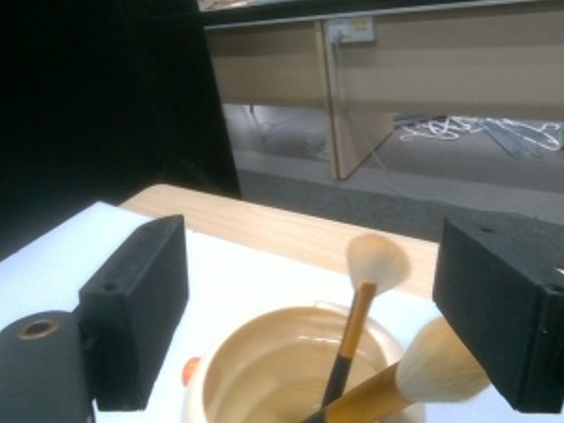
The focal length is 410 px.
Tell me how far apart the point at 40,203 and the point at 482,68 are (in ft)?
4.627

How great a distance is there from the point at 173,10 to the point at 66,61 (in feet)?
1.126

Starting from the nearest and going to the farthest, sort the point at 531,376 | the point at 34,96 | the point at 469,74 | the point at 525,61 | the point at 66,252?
1. the point at 531,376
2. the point at 66,252
3. the point at 34,96
4. the point at 525,61
5. the point at 469,74

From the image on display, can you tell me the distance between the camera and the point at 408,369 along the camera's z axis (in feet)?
0.412

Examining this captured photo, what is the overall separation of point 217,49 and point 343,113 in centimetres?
61.9

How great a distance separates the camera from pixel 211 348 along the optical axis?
0.189 meters

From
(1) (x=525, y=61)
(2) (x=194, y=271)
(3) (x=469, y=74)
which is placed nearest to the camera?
(2) (x=194, y=271)

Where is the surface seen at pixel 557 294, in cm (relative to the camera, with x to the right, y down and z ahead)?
(4.4, 1.3, 6.6)

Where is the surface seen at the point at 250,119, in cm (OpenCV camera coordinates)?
(-20.3, -59.8, 265.7)

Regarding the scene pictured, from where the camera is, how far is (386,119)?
196.2cm

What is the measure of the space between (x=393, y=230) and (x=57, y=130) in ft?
3.710

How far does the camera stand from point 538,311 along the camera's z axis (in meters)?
0.068

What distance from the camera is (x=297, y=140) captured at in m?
2.230

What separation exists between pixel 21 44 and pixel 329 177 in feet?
4.019

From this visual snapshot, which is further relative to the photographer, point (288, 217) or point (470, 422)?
point (288, 217)

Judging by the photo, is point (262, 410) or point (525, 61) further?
point (525, 61)

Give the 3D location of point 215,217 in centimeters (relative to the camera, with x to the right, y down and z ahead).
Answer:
(-8.4, 0.7, 51.4)

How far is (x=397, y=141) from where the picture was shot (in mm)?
2014

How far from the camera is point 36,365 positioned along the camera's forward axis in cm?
5.5

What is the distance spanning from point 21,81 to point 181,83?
438mm

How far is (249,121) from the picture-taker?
2.632 m

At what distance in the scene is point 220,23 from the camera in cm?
119.5

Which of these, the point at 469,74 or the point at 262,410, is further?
the point at 469,74
